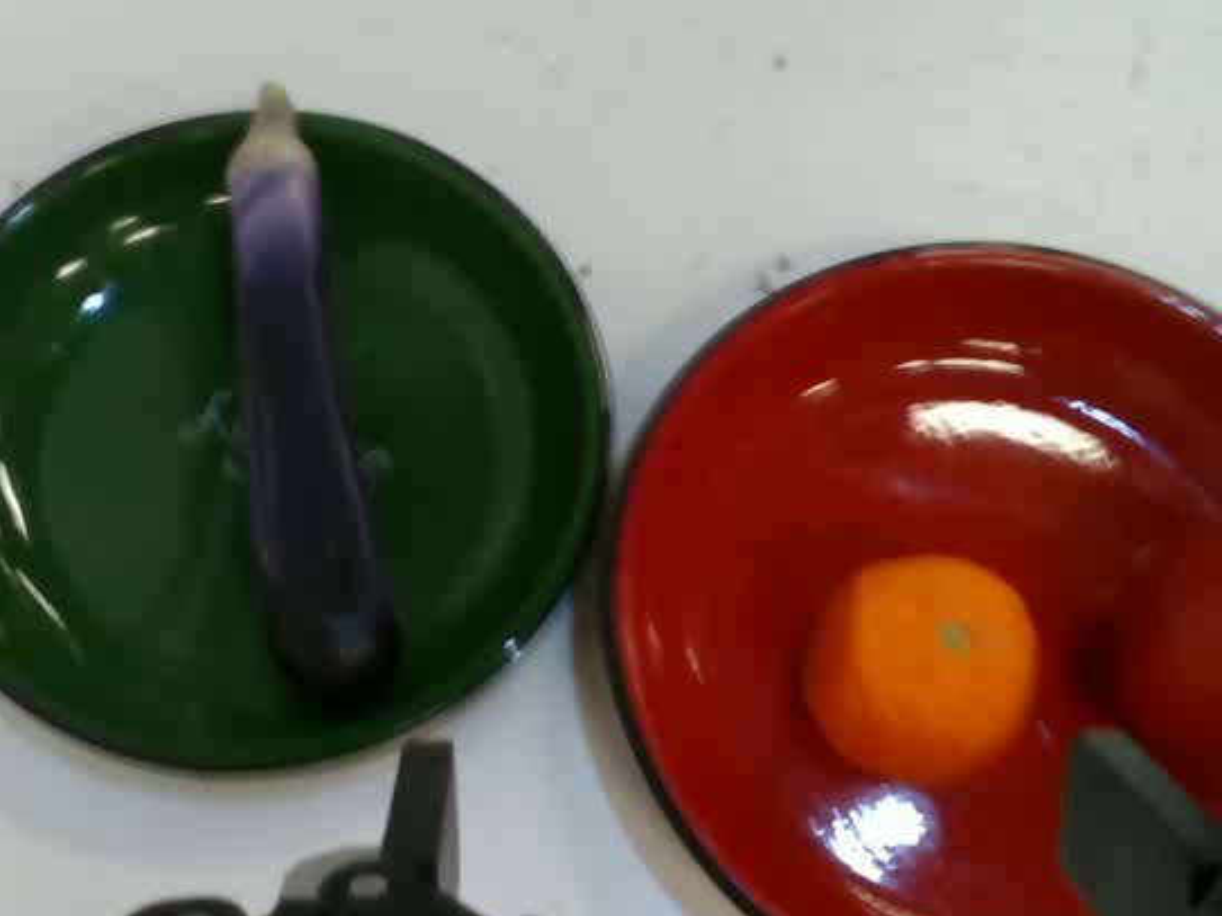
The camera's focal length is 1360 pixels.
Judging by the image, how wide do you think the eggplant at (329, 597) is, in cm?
3.2 centimetres

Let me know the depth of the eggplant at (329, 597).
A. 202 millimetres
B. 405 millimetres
B

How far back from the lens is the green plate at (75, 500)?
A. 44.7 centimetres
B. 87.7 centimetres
A

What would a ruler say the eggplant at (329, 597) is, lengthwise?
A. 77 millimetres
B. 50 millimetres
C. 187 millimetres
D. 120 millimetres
C

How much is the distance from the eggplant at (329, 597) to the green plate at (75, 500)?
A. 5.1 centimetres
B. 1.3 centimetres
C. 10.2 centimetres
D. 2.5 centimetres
C

